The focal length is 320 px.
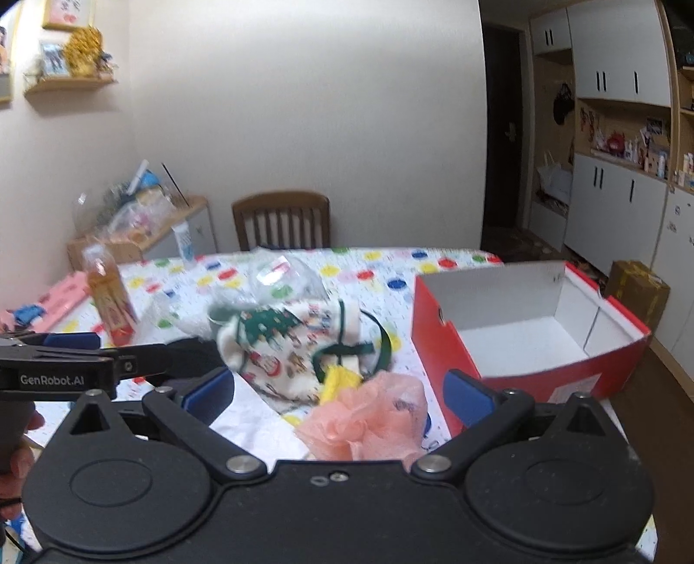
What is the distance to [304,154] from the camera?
127.5cm

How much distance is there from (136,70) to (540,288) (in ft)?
5.722

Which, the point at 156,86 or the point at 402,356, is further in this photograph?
the point at 156,86

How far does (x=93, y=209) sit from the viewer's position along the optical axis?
2.886 feet

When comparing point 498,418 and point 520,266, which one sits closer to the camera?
point 498,418

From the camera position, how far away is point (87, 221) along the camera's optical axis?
2.763 feet

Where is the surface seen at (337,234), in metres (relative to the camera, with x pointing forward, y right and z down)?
(1.448, -0.010, -0.277)

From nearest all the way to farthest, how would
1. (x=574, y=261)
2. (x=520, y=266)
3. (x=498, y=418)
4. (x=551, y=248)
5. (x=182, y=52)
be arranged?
(x=498, y=418)
(x=520, y=266)
(x=182, y=52)
(x=574, y=261)
(x=551, y=248)

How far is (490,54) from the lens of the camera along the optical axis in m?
2.136

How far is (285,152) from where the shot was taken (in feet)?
4.161

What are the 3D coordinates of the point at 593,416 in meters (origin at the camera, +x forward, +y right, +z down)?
(0.064, 0.070, 0.033)

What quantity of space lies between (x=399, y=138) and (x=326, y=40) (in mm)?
534

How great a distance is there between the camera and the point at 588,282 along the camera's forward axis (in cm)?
38.2

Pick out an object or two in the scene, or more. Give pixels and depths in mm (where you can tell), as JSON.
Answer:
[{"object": "red box", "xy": [437, 342], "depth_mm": 361}, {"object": "pink mesh pouf", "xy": [368, 419]}]

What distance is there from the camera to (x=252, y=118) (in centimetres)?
118.8

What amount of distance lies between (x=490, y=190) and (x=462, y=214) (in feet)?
5.849

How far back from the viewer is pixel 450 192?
4.414 feet

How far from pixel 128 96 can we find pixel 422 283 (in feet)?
5.132
